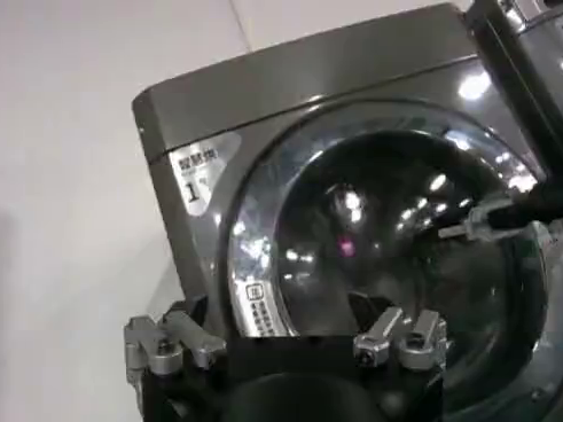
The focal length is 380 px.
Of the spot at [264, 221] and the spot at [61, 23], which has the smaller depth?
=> spot at [264, 221]
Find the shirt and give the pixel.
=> Shirt not visible.
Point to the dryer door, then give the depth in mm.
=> [378, 172], 677 mm
